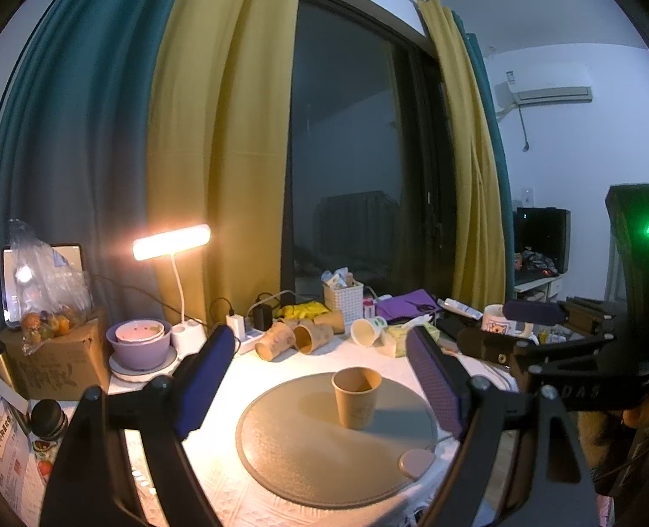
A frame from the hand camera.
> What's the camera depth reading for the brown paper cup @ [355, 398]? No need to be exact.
Relative to the camera, the brown paper cup @ [355, 398] sits at a depth of 33 centimeters.
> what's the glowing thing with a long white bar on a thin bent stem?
a white desk lamp
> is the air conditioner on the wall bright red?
no, the air conditioner on the wall is white.
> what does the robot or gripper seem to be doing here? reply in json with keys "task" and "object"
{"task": "handling a cup on the table, maybe picking it up or placing it", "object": "paper cup"}
